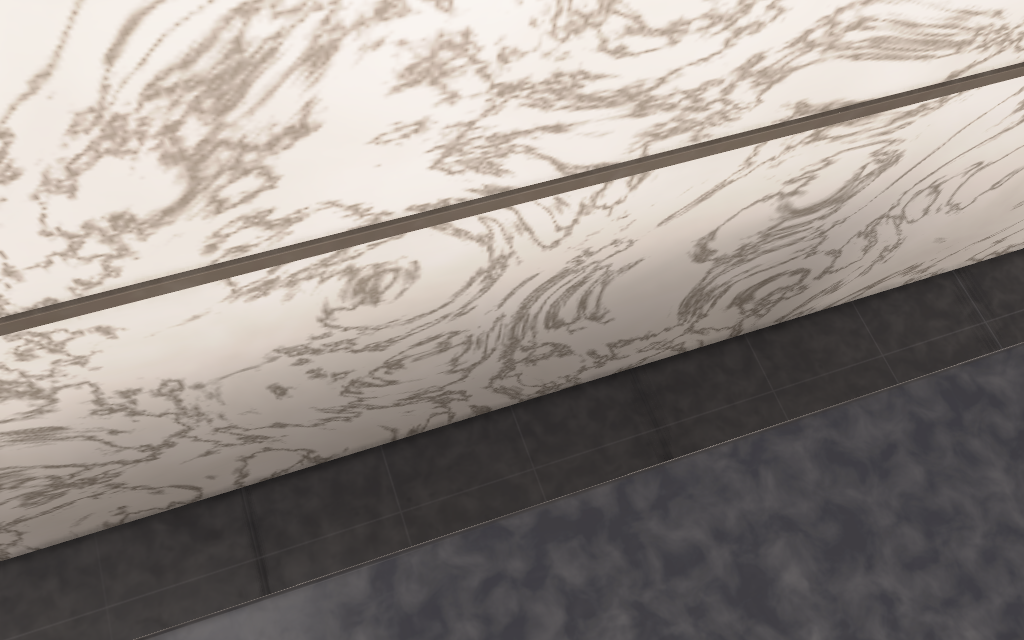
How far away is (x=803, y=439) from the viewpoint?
44.13 inches

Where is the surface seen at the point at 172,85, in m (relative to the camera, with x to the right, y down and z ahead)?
(-0.321, -0.222, 0.847)

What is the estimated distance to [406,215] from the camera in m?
1.184

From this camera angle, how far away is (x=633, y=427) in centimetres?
201.9

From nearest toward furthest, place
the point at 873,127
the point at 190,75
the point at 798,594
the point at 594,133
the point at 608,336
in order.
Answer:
the point at 190,75 < the point at 798,594 < the point at 594,133 < the point at 873,127 < the point at 608,336

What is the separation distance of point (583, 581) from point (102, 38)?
0.737 meters

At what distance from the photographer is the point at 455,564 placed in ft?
3.337

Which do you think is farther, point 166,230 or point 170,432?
point 170,432

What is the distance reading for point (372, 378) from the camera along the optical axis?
5.308ft

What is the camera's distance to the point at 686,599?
1.021 m

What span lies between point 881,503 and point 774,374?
1033 mm

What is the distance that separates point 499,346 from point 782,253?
0.593 metres

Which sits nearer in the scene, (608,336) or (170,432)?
(170,432)

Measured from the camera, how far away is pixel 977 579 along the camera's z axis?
1060mm

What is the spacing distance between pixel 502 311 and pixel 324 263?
419mm

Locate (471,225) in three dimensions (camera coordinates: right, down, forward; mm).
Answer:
(-57, -133, 1264)

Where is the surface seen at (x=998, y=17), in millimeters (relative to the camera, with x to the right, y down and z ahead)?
(685, -426, 1260)

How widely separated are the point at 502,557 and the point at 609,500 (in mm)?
145

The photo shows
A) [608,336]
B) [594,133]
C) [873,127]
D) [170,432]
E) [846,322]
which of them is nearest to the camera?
[594,133]

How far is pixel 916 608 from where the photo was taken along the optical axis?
1039mm

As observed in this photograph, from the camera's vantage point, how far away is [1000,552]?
107.7cm

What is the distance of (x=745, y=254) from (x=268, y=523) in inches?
43.58

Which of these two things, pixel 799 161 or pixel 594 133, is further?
pixel 799 161
